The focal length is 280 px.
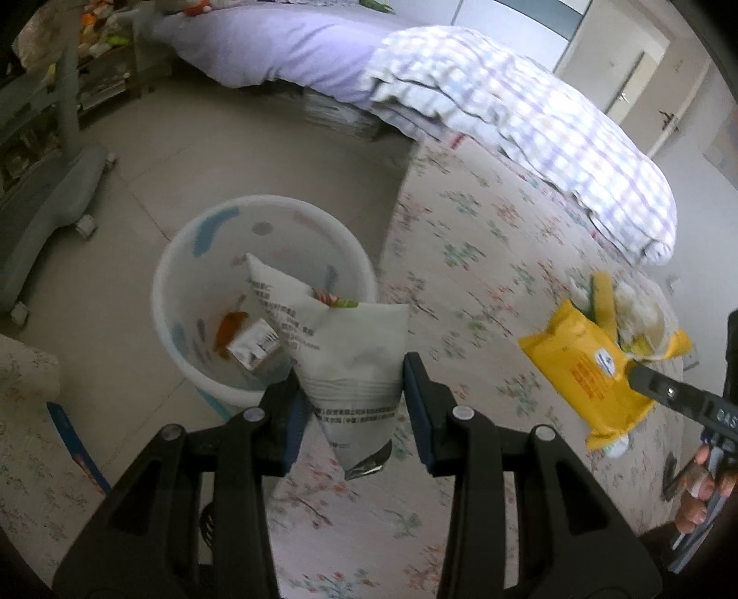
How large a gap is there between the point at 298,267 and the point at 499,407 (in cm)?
25.2

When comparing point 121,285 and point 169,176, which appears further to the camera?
point 169,176

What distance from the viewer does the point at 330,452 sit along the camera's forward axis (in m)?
0.172

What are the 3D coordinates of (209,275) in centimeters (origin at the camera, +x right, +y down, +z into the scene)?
(-15.8, -1.6, 27.4)

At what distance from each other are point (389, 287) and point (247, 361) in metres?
0.142

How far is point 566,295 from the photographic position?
0.925 feet

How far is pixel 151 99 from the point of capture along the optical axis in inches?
32.03

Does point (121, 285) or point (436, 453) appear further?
point (121, 285)

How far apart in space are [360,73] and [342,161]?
31.2 cm

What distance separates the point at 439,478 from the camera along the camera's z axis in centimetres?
15.9

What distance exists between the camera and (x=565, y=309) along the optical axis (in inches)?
7.06

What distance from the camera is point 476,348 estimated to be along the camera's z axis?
0.217 m

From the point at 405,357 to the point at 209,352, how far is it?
0.896 ft

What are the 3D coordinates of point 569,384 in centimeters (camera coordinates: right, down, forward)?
(16.0, 7.2, 16.1)

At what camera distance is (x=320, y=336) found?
96 mm

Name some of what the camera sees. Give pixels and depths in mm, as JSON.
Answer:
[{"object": "grey-white printed plastic pouch", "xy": [342, 350], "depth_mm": 99}, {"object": "white round plastic bin", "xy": [185, 258], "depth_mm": 220}]

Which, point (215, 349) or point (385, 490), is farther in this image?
point (215, 349)

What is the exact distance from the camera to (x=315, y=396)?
0.091 m
